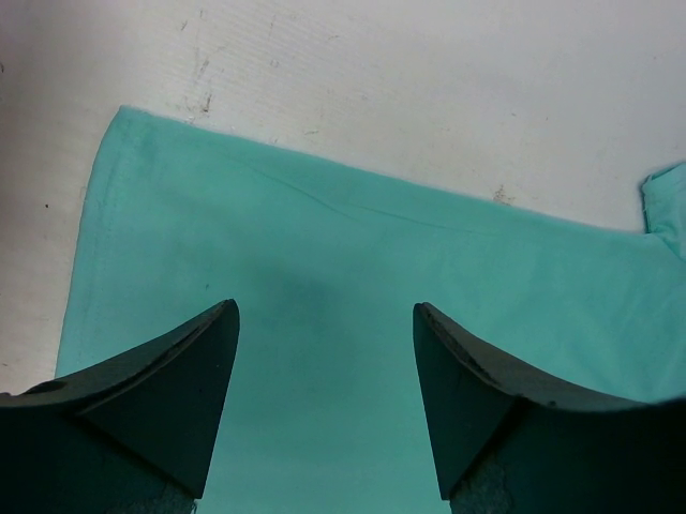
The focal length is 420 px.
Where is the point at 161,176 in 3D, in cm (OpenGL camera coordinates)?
(-9.7, 4.6, -22.6)

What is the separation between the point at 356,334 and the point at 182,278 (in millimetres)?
106

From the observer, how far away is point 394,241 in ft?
0.859

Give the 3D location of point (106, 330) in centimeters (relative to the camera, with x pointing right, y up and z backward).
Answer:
(-12.5, -3.6, -22.2)

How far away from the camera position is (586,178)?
0.296m

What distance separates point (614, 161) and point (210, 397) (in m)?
0.318

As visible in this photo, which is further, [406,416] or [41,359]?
[406,416]

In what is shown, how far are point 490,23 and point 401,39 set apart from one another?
0.065 m

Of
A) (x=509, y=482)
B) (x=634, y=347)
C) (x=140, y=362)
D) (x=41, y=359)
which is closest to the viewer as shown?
(x=509, y=482)

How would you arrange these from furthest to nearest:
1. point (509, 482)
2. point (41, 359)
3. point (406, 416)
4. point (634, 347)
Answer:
point (634, 347) > point (406, 416) > point (41, 359) > point (509, 482)

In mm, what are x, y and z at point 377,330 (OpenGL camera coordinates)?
(23, -42, -261)

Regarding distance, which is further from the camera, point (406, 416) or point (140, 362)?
point (406, 416)

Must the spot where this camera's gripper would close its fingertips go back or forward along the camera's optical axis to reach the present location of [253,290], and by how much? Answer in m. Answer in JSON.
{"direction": "forward", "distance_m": 0.092}

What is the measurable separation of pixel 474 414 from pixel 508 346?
224 millimetres

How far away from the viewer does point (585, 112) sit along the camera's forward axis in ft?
0.963

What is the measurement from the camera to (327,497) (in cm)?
25.7

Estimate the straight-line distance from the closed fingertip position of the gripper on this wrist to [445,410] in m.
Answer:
0.059

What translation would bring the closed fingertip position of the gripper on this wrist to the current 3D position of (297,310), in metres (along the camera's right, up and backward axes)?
(-0.020, -0.011, -0.098)

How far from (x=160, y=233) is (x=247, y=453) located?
0.442 feet

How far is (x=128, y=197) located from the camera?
0.223 m

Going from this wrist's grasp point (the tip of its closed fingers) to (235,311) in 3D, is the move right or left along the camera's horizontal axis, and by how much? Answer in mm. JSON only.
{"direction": "left", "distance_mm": 32}

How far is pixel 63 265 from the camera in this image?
0.217 meters

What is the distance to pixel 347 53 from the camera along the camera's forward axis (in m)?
0.248

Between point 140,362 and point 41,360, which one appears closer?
point 140,362

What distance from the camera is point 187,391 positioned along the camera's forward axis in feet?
0.330

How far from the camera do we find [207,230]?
233 millimetres

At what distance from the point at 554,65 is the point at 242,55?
208mm
